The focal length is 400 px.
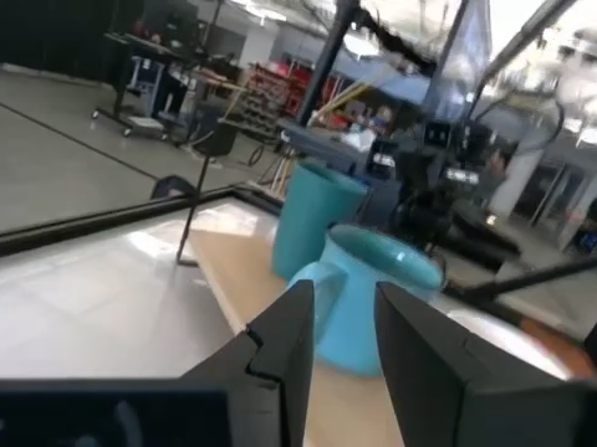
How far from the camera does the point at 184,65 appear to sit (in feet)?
12.97

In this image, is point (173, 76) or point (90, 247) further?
point (173, 76)

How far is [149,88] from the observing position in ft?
13.12

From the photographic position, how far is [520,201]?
4019mm

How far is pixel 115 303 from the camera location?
0.37 m

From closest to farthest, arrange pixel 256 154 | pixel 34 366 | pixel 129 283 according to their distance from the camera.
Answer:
pixel 34 366
pixel 129 283
pixel 256 154

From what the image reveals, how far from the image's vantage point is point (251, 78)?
3812 mm

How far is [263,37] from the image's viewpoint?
391.0 centimetres

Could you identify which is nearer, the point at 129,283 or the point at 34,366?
the point at 34,366

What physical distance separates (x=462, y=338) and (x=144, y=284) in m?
0.39

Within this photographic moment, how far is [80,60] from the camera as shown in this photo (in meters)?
4.29

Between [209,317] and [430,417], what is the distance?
0.35 meters

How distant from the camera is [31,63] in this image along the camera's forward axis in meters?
4.05

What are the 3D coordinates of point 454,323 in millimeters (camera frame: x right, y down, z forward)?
(31, 20, 78)

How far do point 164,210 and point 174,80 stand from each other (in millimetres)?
3820

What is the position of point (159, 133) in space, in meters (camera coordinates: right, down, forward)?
(-1.291, -0.840, 3.786)

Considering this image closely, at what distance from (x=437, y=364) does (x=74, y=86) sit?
17.192 feet
